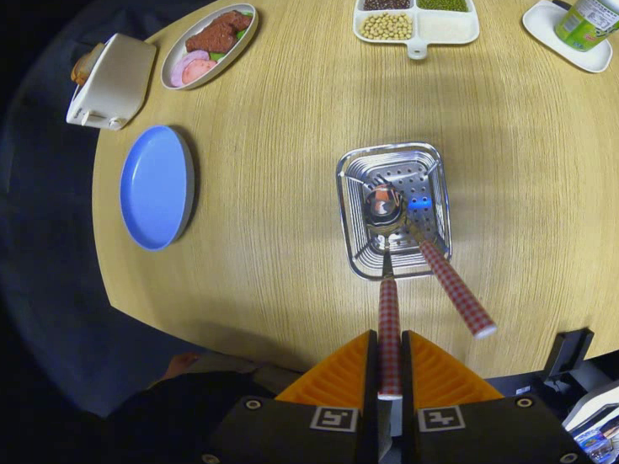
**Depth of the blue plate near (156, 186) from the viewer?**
It's about 16.0 inches away.

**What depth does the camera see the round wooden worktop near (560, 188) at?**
I'd estimate 7.9 inches.

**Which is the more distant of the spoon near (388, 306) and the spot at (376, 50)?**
The spot at (376, 50) is deeper.

